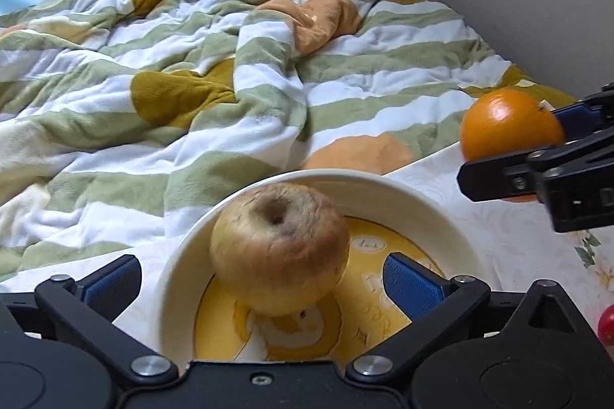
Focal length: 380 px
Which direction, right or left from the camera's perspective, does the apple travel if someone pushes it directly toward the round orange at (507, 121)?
Right
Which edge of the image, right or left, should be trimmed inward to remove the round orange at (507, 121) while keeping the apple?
Right
